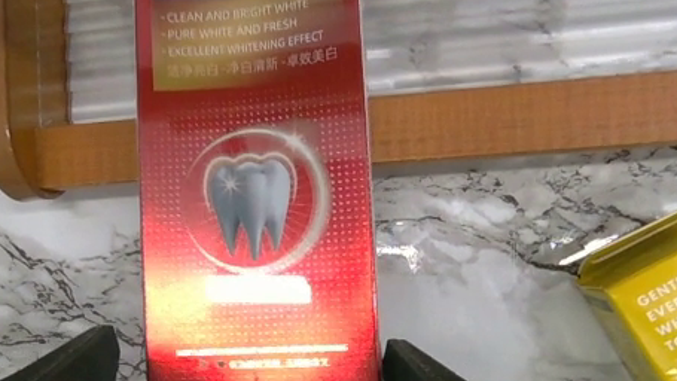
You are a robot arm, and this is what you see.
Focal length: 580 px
### Does the part of the yellow carton at pixel (662, 287) lie within pixel columns width / 2 to width?
yes

### Which direction, left or right, would a camera pan that heads toward the yellow carton at pixel (662, 287)?
right

